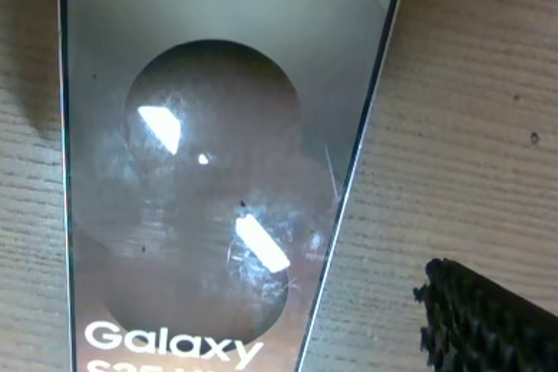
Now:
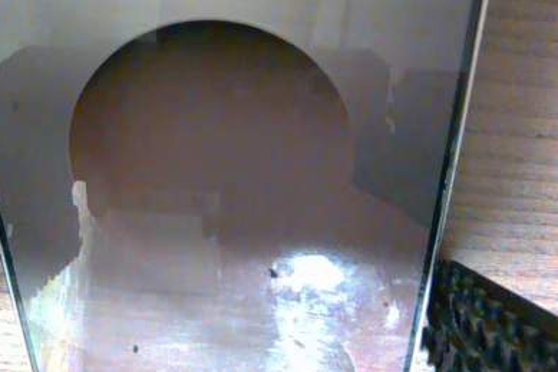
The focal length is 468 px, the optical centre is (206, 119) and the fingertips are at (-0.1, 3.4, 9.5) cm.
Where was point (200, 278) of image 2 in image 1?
[194, 203]
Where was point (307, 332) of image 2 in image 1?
[260, 246]
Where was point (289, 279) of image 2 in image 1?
[252, 208]
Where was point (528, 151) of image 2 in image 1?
[412, 143]
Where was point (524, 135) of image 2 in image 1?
[410, 133]
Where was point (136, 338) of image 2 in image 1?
[145, 242]
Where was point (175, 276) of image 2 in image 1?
[178, 200]
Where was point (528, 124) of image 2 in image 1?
[414, 126]
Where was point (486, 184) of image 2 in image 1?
[384, 162]
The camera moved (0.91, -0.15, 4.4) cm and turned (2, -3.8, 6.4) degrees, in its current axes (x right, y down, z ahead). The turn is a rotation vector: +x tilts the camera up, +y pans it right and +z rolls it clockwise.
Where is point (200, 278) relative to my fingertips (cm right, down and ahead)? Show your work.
Same point in image 1: (194, 203)
Lens distortion: small
Without the rotation = (194, 203) rotated by (-2, 3.8, -6.4) degrees = (235, 219)
Disparity in y = 219 - 278 = -59 px
Pixels from centre = 219 - 119 = 100 px
Depth = (focal length × move down - pixels from centre × move ahead) / disparity = (468 × (-0.15) - 100 × 4.4) / (-59) = (-70.2 - 440) / (-59) = -510.2 / (-59) = 8.6 cm
Right of the camera = (x - centre x) × depth / focal length = (200 - 206) × 8.6 / 468 = -0.1 cm
Down from the camera = (y - centre y) × depth / focal length = (278 - 119) × 8.6 / 468 = 2.9 cm
From the fingertips = (right, down, depth) - fingertips = (-0.1, 2.9, 8.6) - (-0.1, 3.4, 9.5) = (0.0, -0.5, -0.9) cm
Is that point where the fingertips would close? yes
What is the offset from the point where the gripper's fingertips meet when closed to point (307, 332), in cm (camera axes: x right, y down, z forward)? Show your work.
Same point in image 1: (260, 246)
Lens distortion: small
Without the rotation = (260, 246) rotated by (-2, 3.8, -6.4) degrees = (307, 256)
Disparity in y = 256 - 332 = -76 px
Pixels from centre = 256 - 119 = 137 px
Depth = (focal length × move down - pixels from centre × move ahead) / disparity = (468 × (-0.15) - 137 × 4.4) / (-76) = (-70.2 - 602.8) / (-76) = -673 / (-76) = 8.9 cm
Right of the camera = (x - centre x) × depth / focal length = (307 - 206) × 8.9 / 468 = 1.9 cm
Down from the camera = (y - centre y) × depth / focal length = (332 - 119) × 8.9 / 468 = 4.1 cm
From the fingertips = (right, down, depth) - fingertips = (1.9, 4.1, 8.9) - (-0.1, 3.4, 9.5) = (2.0, 0.7, -0.6) cm
Is that point where the fingertips would close? maybe
